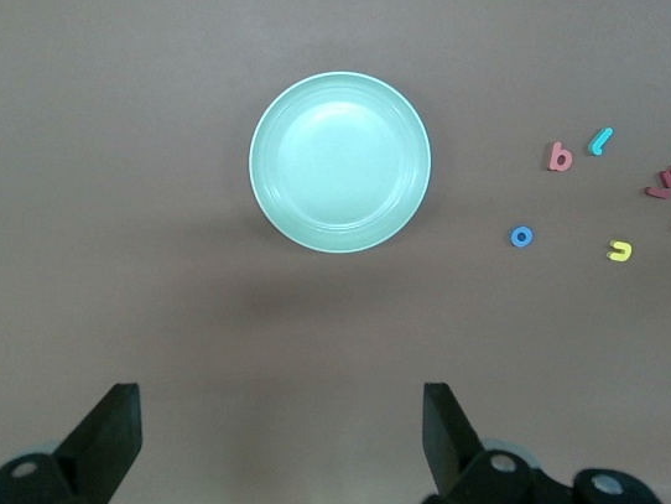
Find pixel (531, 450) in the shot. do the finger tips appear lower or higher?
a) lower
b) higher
b
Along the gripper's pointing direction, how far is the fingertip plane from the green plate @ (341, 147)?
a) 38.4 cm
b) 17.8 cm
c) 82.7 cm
a
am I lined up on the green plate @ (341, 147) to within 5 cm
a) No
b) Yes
a
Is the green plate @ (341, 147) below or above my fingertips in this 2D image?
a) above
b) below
a
